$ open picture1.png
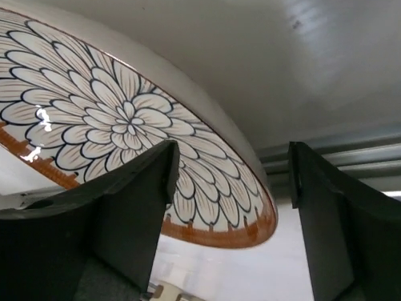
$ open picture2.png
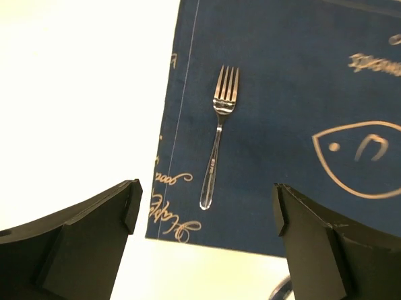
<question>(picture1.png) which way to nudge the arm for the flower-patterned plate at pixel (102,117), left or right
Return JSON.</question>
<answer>{"answer": "left"}</answer>
